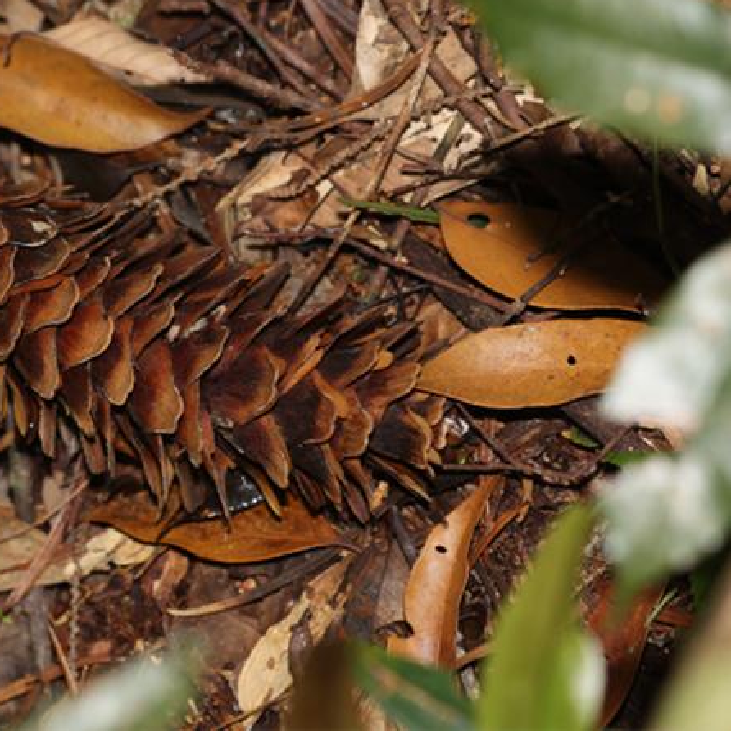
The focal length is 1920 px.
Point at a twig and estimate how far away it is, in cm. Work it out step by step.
Pixel: (377, 174)
Edges: (295, 308), (433, 43)
Apparent size = √((433 - 295)² + (308 - 43)²) = 299 px
Physical size ≈ 6.7 cm
Distance from the camera = focal length · physical size / apparent size = 1920 · 6.7 / 299 = 43.0 cm
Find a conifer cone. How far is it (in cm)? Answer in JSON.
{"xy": [167, 353], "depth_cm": 40.5}
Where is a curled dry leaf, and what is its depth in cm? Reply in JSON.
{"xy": [40, 92], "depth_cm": 46.3}
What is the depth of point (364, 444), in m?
0.397
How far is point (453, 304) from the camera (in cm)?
43.0
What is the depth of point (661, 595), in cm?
39.6
